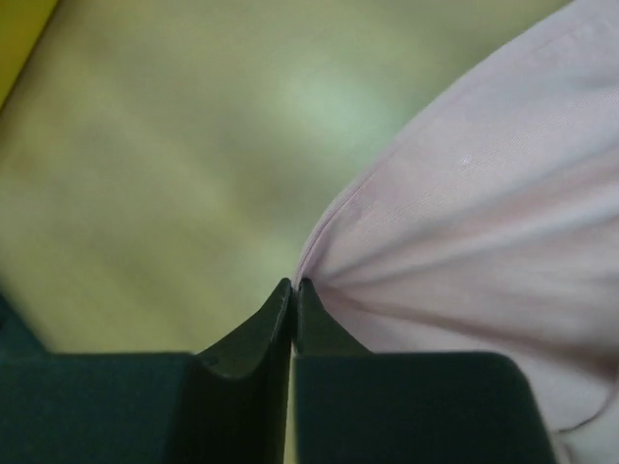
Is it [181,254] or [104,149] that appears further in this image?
[104,149]

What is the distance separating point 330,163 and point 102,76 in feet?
0.705

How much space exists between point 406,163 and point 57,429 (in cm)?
22.1

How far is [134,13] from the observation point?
30.8cm

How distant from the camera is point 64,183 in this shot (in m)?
0.337

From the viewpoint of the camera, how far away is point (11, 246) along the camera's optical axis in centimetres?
36.2

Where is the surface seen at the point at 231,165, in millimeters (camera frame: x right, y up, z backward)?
(-57, 48, -281)

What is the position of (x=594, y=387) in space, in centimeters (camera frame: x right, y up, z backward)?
(15.7, -8.6, -20.8)

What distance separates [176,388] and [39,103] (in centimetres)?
41.1

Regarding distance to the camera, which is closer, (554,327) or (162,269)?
(554,327)

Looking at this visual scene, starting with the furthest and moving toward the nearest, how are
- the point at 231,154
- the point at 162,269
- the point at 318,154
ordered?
the point at 162,269, the point at 231,154, the point at 318,154

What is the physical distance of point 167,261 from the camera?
0.301 metres

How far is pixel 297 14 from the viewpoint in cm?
26.3

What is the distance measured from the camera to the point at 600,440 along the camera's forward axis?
19.6cm

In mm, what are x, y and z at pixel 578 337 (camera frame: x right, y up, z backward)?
(152, -60, -214)

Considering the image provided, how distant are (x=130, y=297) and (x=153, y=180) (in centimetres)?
9.8

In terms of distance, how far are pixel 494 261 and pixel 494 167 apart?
0.056m

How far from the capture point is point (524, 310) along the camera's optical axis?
22.3cm

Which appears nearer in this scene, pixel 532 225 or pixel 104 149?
pixel 532 225

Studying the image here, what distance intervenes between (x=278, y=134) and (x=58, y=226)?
223mm

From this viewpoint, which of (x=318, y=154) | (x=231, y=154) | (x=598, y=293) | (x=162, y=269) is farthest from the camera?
(x=162, y=269)

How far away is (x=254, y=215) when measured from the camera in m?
0.276

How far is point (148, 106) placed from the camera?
1.001 feet
